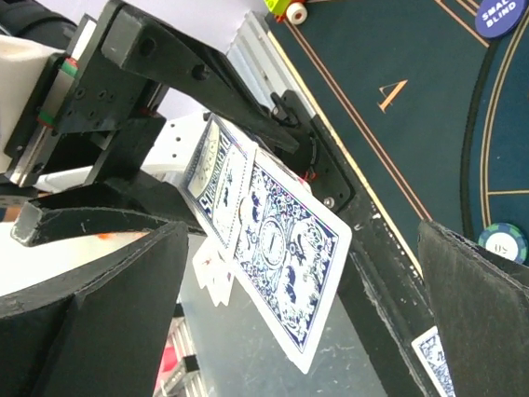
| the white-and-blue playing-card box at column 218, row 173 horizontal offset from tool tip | 4.5 cm to the left. |
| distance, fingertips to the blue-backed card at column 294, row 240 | 1.2 cm. |
